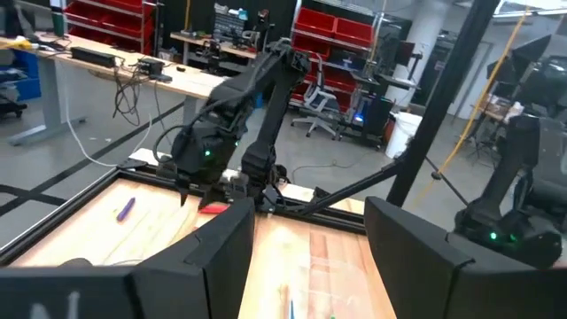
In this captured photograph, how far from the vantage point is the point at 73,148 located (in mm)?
2401

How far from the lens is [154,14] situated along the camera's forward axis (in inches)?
172.70

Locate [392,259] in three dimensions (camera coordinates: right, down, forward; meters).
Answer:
(0.032, 0.029, 0.085)

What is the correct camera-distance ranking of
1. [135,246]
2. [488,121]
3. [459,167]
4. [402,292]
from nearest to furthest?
[402,292] → [135,246] → [459,167] → [488,121]

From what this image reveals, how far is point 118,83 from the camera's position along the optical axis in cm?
189.4

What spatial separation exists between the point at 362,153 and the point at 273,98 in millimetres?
3438

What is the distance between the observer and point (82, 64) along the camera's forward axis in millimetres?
1920

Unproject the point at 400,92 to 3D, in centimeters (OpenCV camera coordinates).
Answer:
(173.0, -105.0, 432.7)

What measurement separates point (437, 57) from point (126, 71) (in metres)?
4.439

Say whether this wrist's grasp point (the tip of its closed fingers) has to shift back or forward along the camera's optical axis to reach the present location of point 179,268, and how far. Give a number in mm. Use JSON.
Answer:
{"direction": "back", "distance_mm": 53}

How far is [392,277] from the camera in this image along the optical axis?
86 millimetres

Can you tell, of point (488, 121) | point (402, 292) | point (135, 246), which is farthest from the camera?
point (488, 121)

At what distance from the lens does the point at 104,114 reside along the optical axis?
3.112m

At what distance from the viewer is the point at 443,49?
4448 mm

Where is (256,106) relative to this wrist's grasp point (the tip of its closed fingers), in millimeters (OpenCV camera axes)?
(-64, -121, 421)

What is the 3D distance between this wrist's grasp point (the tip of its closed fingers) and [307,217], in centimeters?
69.8

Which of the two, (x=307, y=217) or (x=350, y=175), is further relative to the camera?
(x=350, y=175)

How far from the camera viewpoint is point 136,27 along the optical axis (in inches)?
173.46

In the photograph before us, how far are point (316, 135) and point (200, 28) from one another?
8.187ft

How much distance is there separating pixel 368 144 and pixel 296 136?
120.3 centimetres

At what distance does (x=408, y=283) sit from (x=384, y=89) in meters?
4.486

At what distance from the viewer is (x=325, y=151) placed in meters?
3.720

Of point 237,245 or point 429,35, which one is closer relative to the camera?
point 237,245

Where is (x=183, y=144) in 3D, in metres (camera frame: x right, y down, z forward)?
(-0.164, -0.027, 0.461)

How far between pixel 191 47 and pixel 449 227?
4283mm

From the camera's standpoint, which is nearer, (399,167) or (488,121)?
(399,167)

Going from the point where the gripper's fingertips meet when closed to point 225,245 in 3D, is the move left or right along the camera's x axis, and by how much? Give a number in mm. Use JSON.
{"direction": "left", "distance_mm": 25}
